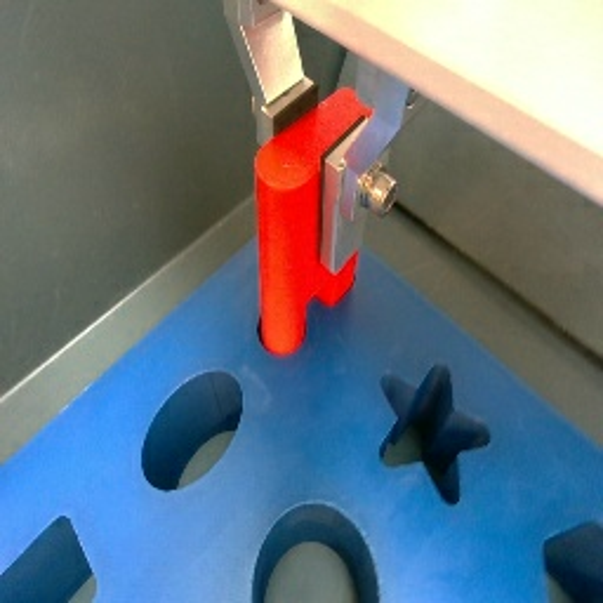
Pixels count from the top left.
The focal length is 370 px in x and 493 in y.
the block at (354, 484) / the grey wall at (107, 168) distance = 193 mm
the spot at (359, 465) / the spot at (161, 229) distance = 184 mm
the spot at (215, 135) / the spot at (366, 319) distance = 155 mm
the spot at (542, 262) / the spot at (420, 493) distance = 163 mm
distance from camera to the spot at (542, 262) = 232 mm
